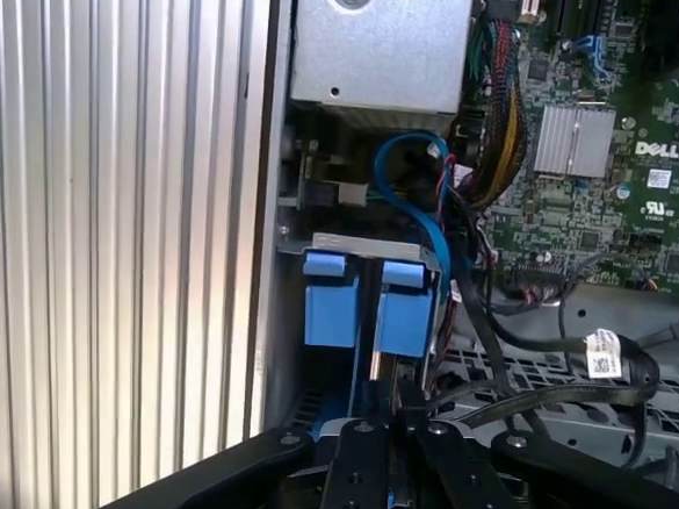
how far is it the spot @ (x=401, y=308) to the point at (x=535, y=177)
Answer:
16.7cm
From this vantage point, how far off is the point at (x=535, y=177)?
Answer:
29.8cm
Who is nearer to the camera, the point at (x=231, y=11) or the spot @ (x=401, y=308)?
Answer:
the spot @ (x=401, y=308)
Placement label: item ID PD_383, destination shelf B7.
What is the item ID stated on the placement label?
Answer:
The item ID stated on the placement label is PD_383.
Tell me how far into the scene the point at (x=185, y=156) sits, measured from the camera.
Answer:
35.7cm
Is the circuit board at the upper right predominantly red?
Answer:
No, the circuit board is predominantly green.
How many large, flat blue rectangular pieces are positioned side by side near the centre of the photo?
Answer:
Two
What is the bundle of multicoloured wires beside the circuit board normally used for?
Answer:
Carrying electrical power
